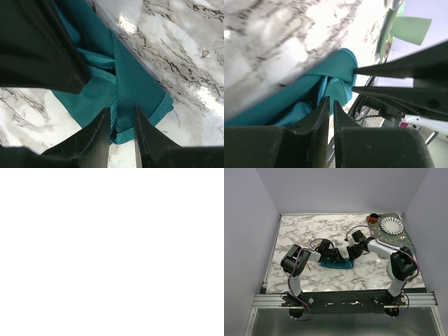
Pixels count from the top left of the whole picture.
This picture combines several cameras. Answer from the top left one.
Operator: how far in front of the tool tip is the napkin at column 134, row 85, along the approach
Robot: Roughly 1.8 centimetres ahead of the tips.
